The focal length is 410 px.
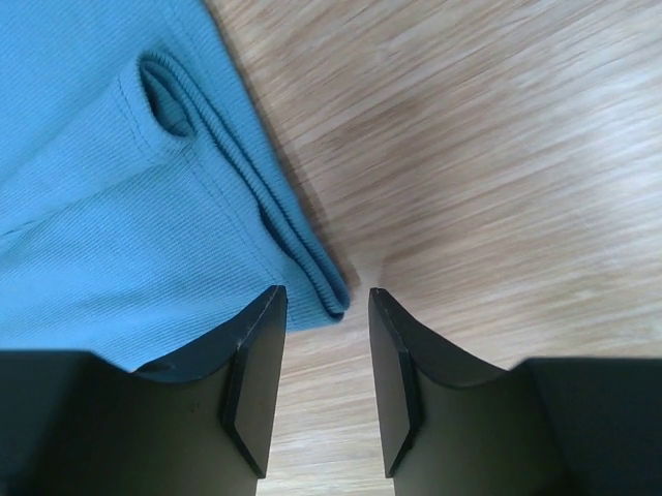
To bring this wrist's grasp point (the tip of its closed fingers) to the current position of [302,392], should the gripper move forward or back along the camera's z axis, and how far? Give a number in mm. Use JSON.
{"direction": "forward", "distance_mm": 42}

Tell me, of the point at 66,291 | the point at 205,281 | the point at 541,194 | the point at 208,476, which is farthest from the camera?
the point at 66,291

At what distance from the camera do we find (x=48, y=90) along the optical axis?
15.8 centimetres

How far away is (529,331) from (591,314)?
20mm

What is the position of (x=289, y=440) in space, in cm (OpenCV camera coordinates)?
(-2.3, 10.1, 21.0)

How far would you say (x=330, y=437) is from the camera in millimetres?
199

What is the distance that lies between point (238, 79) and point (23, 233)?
0.136 metres

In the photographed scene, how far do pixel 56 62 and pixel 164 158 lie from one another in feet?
0.189

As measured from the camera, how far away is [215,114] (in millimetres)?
141

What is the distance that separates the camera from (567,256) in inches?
5.08

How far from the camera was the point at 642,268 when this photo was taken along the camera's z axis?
0.123 meters

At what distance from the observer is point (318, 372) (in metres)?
0.183

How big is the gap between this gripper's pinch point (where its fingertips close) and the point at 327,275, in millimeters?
10

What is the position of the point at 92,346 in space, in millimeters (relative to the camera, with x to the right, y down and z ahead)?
(-127, 53, 213)

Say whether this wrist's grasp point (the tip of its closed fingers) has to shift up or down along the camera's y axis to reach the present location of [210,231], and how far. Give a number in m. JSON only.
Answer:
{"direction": "up", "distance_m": 0.024}

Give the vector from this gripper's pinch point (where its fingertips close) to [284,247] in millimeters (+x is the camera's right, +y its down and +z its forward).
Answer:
(-15, -18, 5)

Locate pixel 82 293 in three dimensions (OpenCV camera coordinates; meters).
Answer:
(-0.121, 0.022, 0.194)

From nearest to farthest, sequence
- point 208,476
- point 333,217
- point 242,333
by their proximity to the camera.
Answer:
1. point 208,476
2. point 242,333
3. point 333,217

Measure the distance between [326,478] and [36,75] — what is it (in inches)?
8.97

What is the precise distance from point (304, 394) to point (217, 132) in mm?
124

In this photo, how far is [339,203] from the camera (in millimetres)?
146

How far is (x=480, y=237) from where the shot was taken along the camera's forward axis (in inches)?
5.32

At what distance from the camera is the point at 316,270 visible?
0.505ft

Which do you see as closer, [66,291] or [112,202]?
[112,202]

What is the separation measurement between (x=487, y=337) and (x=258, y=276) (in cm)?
9.1

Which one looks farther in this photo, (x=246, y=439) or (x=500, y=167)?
(x=500, y=167)

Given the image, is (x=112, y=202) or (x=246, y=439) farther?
(x=112, y=202)
